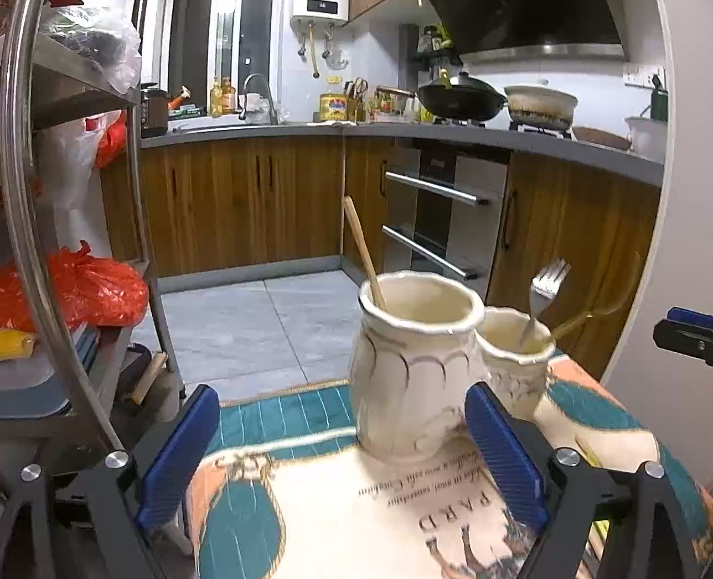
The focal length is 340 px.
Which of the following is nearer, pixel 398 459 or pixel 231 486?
pixel 231 486

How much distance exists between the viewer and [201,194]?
141.9 cm

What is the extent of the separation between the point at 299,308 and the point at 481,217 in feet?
3.01

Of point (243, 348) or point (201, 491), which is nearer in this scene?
point (201, 491)

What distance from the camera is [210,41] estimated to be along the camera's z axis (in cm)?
158.8

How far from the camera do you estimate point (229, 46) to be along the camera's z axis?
1650 mm

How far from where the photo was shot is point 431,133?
942mm

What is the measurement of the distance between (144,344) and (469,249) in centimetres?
123.0

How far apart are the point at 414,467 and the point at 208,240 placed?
5.043ft

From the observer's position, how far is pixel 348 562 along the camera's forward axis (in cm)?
16.7

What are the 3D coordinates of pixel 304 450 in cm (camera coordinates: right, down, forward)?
(-4.1, 13.1, 25.2)

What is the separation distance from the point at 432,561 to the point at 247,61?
239.5 cm

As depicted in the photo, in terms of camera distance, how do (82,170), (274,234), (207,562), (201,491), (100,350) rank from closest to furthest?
(207,562) → (201,491) → (100,350) → (82,170) → (274,234)

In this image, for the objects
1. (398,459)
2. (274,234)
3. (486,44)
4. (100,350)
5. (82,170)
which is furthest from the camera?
(274,234)

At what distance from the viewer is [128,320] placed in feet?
1.53

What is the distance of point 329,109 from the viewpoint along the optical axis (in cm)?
174.1

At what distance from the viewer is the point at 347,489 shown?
22.2cm

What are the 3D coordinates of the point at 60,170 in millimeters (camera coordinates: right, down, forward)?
(-762, -321, 594)

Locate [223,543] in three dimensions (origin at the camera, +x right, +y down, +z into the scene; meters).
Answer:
(-0.086, 0.169, 0.167)

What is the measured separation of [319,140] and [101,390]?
1479 millimetres

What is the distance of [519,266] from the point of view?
2.479 ft

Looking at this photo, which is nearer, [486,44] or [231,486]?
[231,486]

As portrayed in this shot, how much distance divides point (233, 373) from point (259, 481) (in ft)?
3.08
